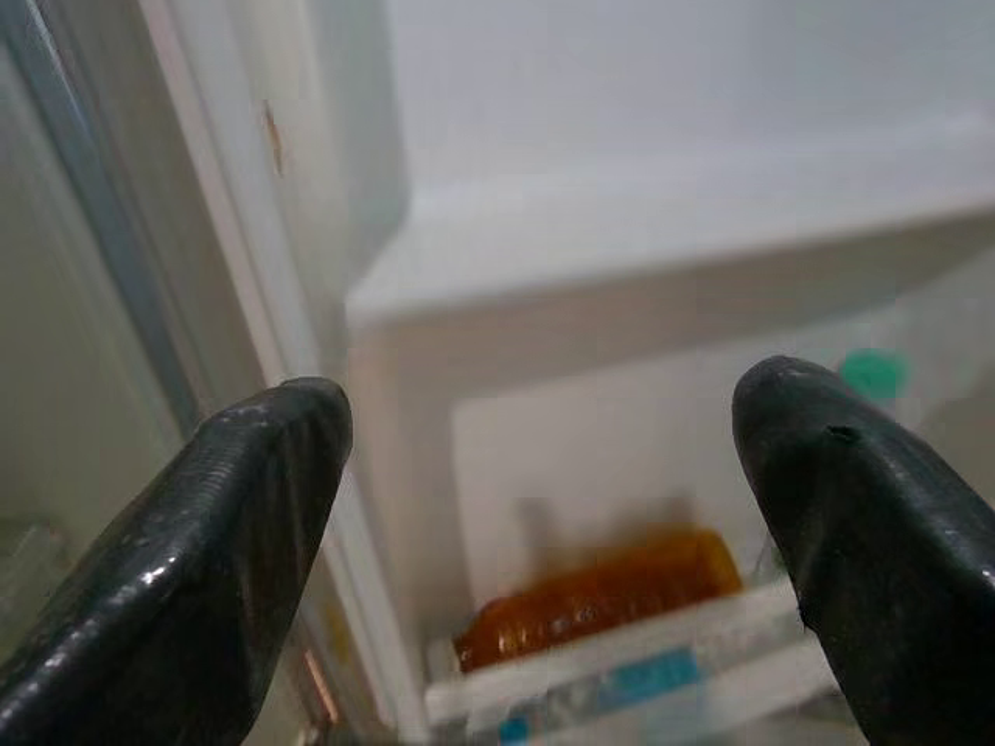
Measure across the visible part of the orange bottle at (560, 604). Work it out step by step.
Physical span ≈ 17.9 cm
Opposite edges: (460, 634), (728, 554)
Span in the image = √((728 − 460)² + (634 − 554)²) = 280 px
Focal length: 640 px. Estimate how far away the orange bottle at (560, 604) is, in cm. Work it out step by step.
Depth = focal length × physical span ÷ span in the image = 640 × 17.9 ÷ 280 = 40.9 cm
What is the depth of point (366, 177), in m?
0.240
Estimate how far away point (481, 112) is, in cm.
23.9
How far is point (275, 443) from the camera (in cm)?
7.2
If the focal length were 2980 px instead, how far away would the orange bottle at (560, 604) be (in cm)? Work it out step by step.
Depth = focal length × physical span ÷ span in the image = 2980 × 17.9 ÷ 280 = 190.5 cm
